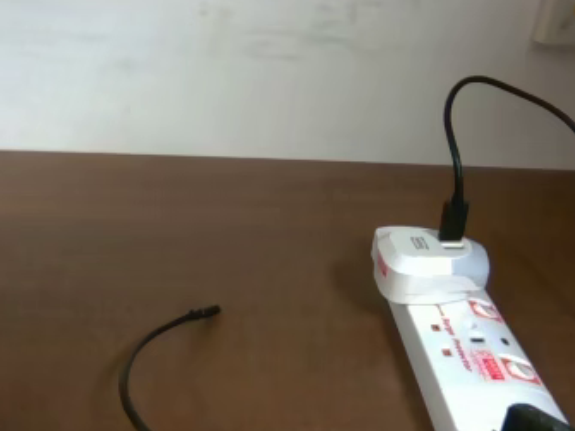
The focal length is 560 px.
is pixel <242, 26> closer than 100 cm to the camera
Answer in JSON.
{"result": true}
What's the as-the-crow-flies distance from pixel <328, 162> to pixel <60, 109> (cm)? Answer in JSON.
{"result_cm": 29.7}
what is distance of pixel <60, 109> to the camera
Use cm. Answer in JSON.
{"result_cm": 57.5}
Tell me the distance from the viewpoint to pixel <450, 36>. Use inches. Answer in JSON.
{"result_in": 23.0}
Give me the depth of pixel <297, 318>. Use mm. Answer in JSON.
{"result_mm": 389}
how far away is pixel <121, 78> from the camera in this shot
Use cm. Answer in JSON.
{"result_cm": 56.8}
